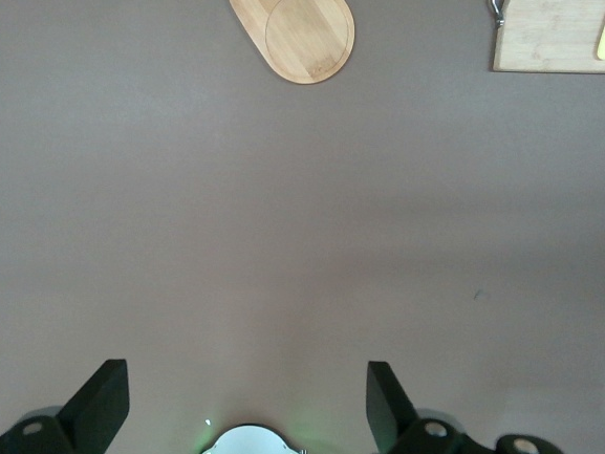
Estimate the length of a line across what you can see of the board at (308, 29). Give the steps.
True size ≈ 15.6 cm
Endpoints: (245, 29), (353, 29)
Apparent size = 353 − 245 = 108 px
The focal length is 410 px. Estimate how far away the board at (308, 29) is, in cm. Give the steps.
Depth = focal length × true size / apparent size = 410 × 15.6 / 108 = 59.2 cm
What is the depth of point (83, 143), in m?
0.63
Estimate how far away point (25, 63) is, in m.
0.61
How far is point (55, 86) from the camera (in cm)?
61.7
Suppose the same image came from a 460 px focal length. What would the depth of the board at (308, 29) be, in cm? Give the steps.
Depth = focal length × true size / apparent size = 460 × 15.6 / 108 = 66.4 cm
